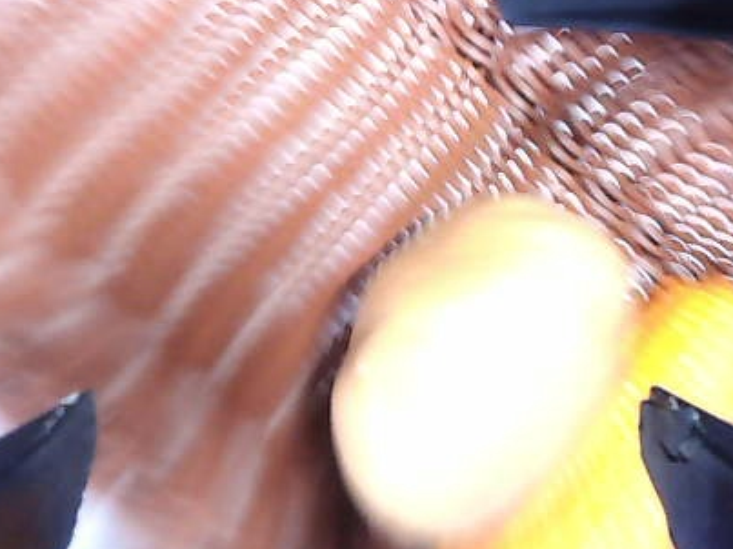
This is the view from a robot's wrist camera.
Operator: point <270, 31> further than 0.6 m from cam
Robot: Nope.
